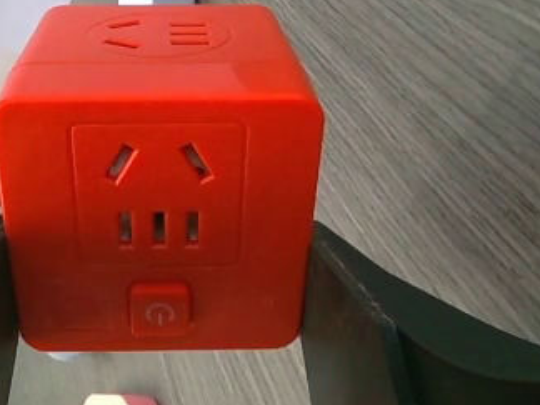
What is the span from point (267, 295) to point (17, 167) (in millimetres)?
55

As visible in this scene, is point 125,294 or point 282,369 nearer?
point 125,294

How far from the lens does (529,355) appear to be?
0.256 feet

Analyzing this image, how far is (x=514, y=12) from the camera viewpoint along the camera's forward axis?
6.93 inches

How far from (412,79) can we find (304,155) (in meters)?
0.10

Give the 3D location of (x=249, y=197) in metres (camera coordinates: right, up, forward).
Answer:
(-0.004, 0.001, 0.120)

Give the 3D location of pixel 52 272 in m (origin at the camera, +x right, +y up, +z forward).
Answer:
(-0.042, -0.014, 0.123)

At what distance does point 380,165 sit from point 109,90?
4.53 inches

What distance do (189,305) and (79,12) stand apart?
72 millimetres

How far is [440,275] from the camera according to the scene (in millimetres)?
181

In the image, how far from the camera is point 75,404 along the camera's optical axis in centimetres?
36.7

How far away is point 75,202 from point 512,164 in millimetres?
108

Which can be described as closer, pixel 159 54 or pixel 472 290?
pixel 159 54

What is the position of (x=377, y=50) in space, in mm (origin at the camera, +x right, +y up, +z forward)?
(34, 49, 216)

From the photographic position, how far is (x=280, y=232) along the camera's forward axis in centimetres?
12.5

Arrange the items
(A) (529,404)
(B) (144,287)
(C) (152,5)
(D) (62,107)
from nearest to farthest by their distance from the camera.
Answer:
(A) (529,404), (D) (62,107), (B) (144,287), (C) (152,5)

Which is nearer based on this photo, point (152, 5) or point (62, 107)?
point (62, 107)

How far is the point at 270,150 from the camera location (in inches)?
4.58

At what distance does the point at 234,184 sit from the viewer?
11.8cm

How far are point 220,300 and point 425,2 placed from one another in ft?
0.40

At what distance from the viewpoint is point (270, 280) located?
13.1 centimetres

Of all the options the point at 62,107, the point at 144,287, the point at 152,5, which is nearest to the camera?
the point at 62,107

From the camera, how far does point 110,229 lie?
119mm
